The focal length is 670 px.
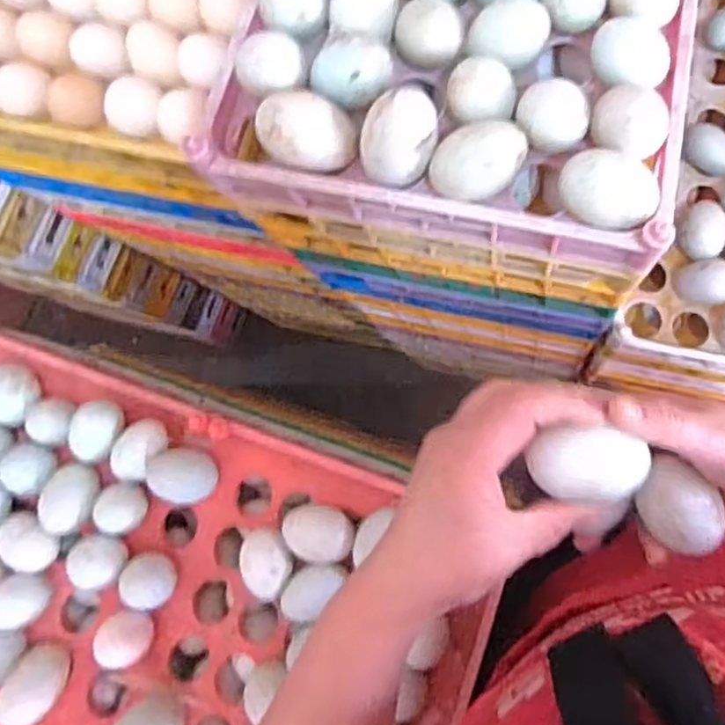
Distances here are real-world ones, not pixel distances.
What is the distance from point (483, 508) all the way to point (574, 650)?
0.297ft

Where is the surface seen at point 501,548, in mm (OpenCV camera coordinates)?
(70, 84, 339)

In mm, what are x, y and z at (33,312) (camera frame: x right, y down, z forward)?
(-627, -126, 1490)

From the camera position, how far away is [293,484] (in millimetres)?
697

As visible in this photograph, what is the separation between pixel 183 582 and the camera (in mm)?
700

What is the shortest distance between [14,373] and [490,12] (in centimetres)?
57.6

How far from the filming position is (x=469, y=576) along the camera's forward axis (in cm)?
33.9

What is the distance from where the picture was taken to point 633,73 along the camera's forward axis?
0.353 metres

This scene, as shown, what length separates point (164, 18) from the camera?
0.498 meters

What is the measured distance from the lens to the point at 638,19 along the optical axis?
35.2 centimetres

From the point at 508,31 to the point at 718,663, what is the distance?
352 millimetres

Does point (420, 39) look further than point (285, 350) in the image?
No

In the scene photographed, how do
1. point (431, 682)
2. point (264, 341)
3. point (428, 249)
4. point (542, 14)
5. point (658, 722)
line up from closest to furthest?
point (658, 722) < point (542, 14) < point (428, 249) < point (431, 682) < point (264, 341)

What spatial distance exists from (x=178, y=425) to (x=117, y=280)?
39.7cm

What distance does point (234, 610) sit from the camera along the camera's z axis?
690 millimetres

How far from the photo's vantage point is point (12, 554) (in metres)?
0.715

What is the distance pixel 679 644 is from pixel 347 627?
0.156 metres

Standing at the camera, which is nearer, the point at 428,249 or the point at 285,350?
the point at 428,249

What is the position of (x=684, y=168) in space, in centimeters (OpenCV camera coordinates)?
(33.7, -20.1, 62.8)

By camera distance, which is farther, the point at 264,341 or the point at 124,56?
the point at 264,341

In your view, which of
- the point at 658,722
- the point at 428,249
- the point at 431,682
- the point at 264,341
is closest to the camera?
the point at 658,722

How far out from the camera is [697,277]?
0.595 metres

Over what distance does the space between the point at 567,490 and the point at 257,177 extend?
0.252m
